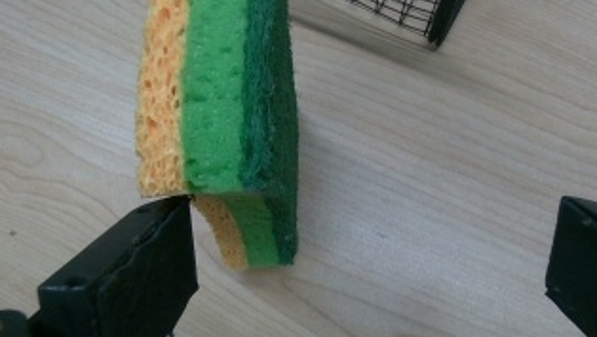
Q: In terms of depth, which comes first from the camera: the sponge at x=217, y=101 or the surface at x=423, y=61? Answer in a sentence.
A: Of the two, the sponge at x=217, y=101 and the surface at x=423, y=61, the one nearest the camera is the sponge at x=217, y=101.
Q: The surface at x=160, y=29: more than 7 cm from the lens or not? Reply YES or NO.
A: YES.
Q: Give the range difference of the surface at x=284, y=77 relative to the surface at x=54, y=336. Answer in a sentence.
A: The distance from the camera to the surface at x=284, y=77 exceeds that to the surface at x=54, y=336 by 4.1 cm.
